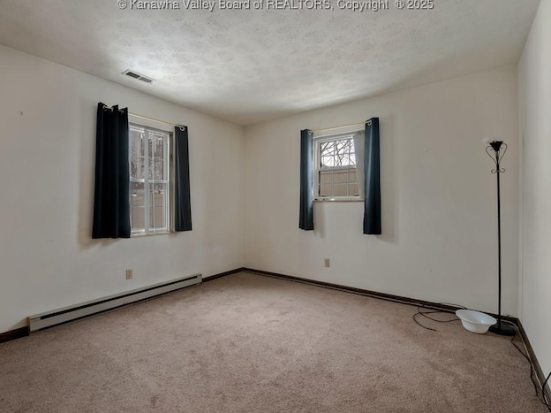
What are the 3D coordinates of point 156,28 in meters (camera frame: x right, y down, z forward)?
(-0.95, -1.41, 2.23)

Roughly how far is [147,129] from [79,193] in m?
1.19

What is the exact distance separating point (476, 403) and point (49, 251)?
3648 millimetres

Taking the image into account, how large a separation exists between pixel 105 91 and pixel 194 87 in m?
0.98

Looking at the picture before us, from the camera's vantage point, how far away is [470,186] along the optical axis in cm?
299

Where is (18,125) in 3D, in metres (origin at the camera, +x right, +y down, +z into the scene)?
(-2.33, -0.74, 2.54)

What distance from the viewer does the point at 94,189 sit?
3.03m

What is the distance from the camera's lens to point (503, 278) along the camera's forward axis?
112 inches

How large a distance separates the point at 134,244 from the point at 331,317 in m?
2.49

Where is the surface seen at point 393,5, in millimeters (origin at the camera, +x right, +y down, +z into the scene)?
(841, -1429, 1998)

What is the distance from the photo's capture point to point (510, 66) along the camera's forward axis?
111 inches

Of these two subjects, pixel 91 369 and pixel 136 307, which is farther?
pixel 136 307

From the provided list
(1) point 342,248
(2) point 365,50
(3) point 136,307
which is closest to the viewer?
(2) point 365,50

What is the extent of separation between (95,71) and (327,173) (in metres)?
3.08

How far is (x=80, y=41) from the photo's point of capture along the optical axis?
240 centimetres

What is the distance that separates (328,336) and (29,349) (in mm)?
2511

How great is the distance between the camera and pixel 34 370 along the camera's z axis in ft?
6.52

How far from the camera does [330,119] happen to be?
13.3ft

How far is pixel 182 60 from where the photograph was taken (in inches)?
107

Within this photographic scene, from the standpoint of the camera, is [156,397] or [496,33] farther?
[496,33]

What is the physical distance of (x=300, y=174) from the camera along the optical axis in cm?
421

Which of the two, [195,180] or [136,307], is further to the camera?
[195,180]

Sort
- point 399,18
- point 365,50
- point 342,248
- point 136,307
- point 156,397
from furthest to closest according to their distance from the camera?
1. point 342,248
2. point 136,307
3. point 365,50
4. point 399,18
5. point 156,397
